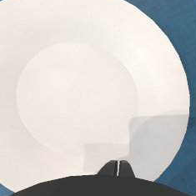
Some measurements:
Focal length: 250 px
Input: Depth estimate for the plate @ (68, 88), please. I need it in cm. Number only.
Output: 19.4
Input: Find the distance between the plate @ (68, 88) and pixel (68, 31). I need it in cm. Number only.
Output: 4.2
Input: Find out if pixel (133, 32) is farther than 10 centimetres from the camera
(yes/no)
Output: Yes.
